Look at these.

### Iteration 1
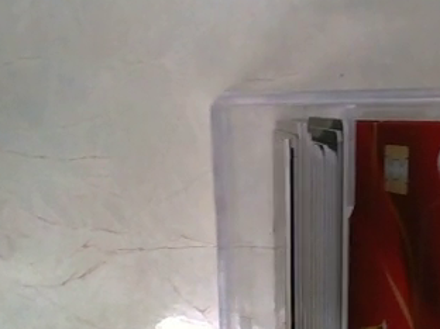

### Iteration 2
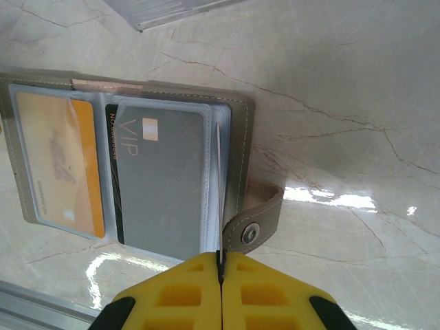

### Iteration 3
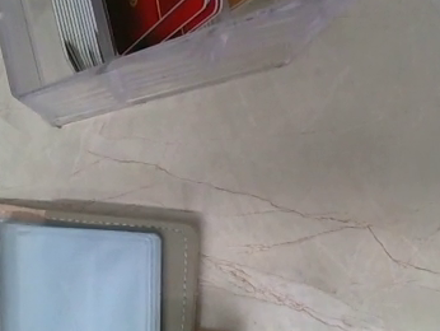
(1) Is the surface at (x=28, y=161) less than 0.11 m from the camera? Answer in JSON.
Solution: {"result": false}
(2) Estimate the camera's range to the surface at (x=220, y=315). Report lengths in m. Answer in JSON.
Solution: {"result_m": 0.182}
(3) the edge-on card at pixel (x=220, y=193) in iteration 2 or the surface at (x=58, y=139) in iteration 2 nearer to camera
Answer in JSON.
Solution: {"result": "edge-on card at pixel (x=220, y=193) in iteration 2"}
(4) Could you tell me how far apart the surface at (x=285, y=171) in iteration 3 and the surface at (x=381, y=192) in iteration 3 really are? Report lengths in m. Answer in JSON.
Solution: {"result_m": 0.033}
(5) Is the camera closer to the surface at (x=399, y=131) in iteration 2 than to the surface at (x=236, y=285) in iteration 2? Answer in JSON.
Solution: {"result": false}
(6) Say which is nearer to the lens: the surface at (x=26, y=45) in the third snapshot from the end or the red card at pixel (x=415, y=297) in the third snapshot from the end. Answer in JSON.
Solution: {"result": "red card at pixel (x=415, y=297) in the third snapshot from the end"}
